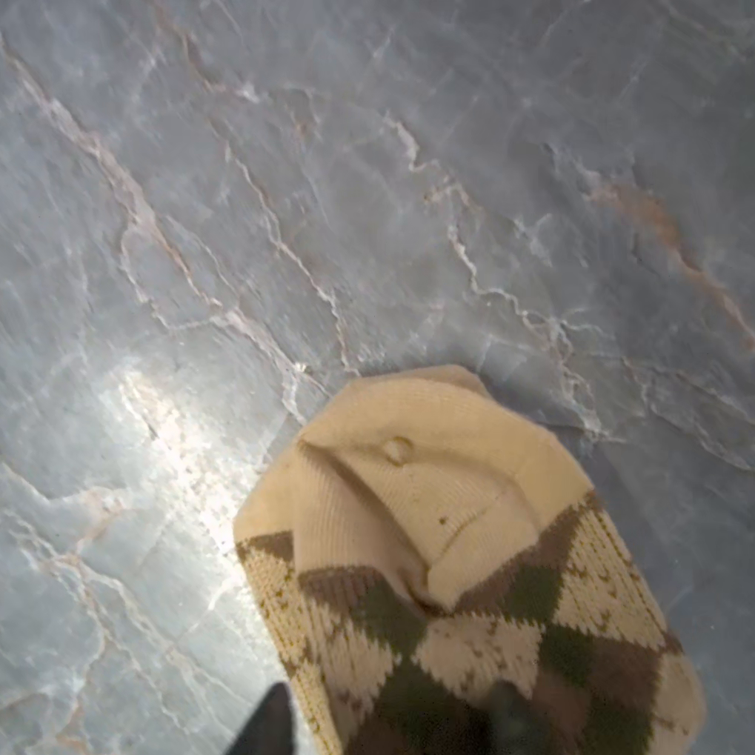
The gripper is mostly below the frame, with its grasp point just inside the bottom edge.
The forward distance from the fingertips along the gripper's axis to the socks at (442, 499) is 44 millimetres.
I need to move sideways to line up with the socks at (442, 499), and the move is 13 millimetres right.
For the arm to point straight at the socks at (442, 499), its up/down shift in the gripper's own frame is 17 millimetres up.
